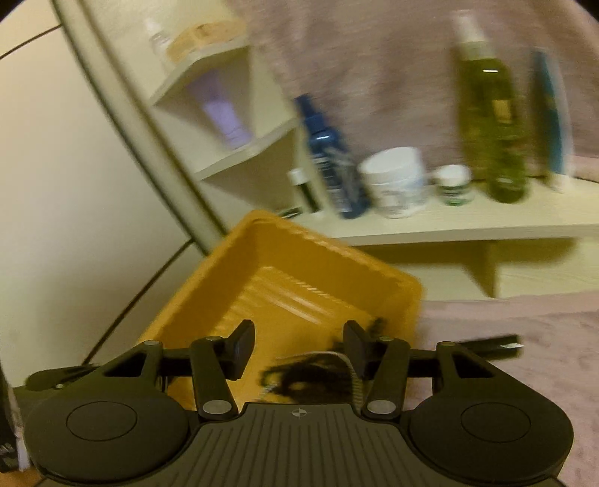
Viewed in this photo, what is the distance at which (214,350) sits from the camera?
89 mm

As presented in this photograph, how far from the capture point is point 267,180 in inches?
16.92

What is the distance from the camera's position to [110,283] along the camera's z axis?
1.440 feet

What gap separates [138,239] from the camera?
484 mm

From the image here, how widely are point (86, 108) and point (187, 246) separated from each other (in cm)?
37.9

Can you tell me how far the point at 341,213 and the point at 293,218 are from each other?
0.10m

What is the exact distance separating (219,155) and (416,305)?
32.6 centimetres

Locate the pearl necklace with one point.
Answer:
[353,370]

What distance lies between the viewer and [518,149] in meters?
0.17

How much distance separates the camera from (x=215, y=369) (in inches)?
2.90

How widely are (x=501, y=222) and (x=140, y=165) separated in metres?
0.60

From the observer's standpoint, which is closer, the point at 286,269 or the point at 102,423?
the point at 102,423

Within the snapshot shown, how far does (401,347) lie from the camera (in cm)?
8.7

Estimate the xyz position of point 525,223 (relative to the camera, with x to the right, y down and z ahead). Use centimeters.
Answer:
(19.7, -3.0, 18.1)

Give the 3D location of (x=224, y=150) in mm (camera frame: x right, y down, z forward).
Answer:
(-108, -159, 382)

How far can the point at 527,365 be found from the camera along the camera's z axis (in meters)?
0.17

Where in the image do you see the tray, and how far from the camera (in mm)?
(299,247), 312 mm

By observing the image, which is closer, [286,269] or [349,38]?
[349,38]

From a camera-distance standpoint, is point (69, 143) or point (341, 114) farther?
point (69, 143)
